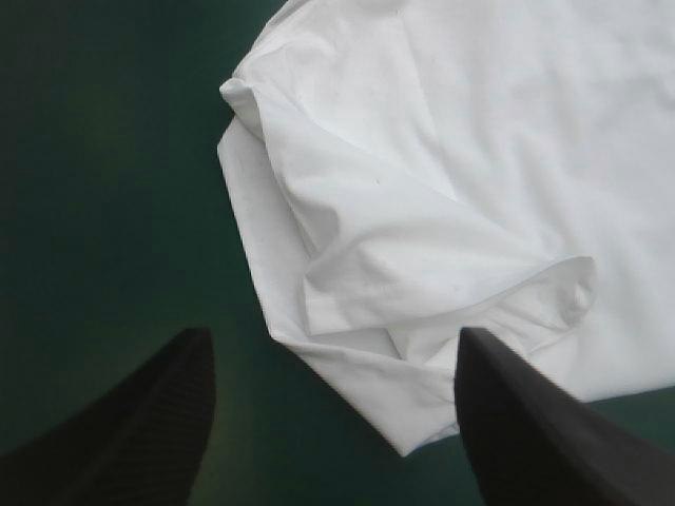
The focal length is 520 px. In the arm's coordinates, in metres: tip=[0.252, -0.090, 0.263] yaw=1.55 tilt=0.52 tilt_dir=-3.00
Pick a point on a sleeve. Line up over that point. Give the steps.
Sleeve: pixel (442, 286)
Where the gripper would land: (365, 330)
Gap right in the picture: about 0.042 m
Gap up in the picture: about 0.023 m
Picture right, in the arm's axes = (cos(yaw), sin(yaw)) = (cos(1.55), sin(1.55)) = (0.021, 1.000)
Picture up, in the arm's axes = (-sin(yaw), cos(yaw)) = (-1.000, 0.021)
Move = gap right * picture right + gap up * picture up = 0.042 * (0.021, 1.000) + 0.023 * (-1.000, 0.021) = (-0.022, 0.042) m
Goal = tip + move = (0.252, -0.090) + (-0.022, 0.042) = (0.230, -0.048) m
Distance to move = sqrt((-0.022)^2 + 0.042^2) = 0.047 m
Lined up before moving (within 0.02 m)? 0.047 >= 0.02, so no
